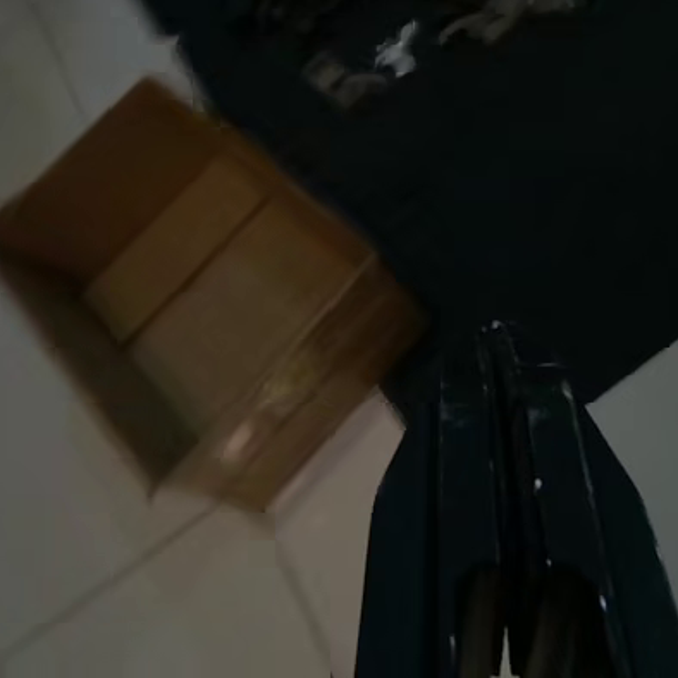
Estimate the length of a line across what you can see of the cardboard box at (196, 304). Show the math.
Real size ~ 44.3 cm
Edge pixels: (56, 164), (327, 435)
Size in pixels = sqrt((327 - 56)**2 + (435 - 164)**2) = 383 px
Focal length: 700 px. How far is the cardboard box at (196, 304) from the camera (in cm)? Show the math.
Distance from the camera = focal length * real size / size in pixels = 700 * 44.3 / 383 = 81.0 cm
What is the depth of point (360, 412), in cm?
75.8
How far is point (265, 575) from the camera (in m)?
0.72
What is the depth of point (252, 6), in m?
1.06
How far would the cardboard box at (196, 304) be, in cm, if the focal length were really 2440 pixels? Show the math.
Distance from the camera = focal length * real size / size in pixels = 2440 * 44.3 / 383 = 282.2 cm
